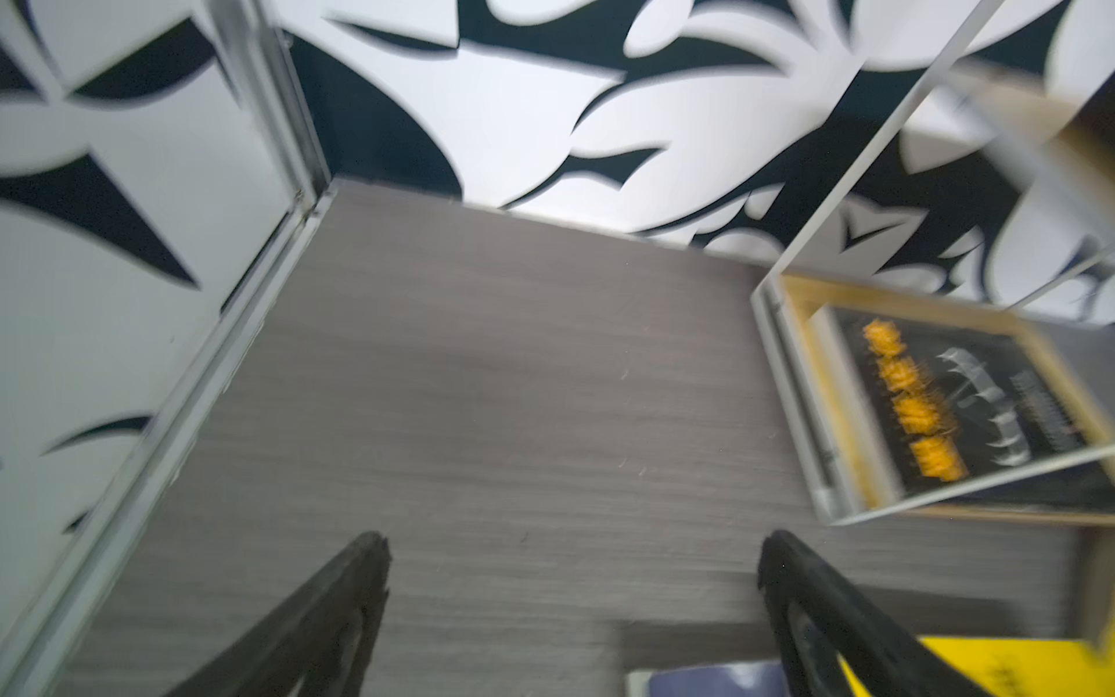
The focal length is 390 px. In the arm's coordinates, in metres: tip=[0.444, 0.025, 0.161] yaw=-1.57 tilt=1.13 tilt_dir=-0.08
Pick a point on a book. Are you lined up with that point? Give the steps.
Book: at (954, 402)
Spot straight below the gripper: (518, 615)
Offset right in the picture: about 0.311 m
Offset up in the picture: about 0.121 m
Picture right, in the arm's axes = (cos(yaw), sin(yaw)) = (cos(-1.57), sin(-1.57)) = (0.001, -1.000)
Picture up, in the arm's axes = (-sin(yaw), cos(yaw)) = (1.000, 0.001)
Move = offset right * picture right + offset up * picture up = 0.311 * (0.001, -1.000) + 0.121 * (1.000, 0.001) = (0.121, -0.311) m
Target = tip + move = (0.444, 0.025) + (0.121, -0.311) = (0.565, -0.286) m
Length of the move = sqrt(0.121^2 + (-0.311)^2) = 0.334 m
Lined up (within 0.02 m)? 0.334 >= 0.02, so no
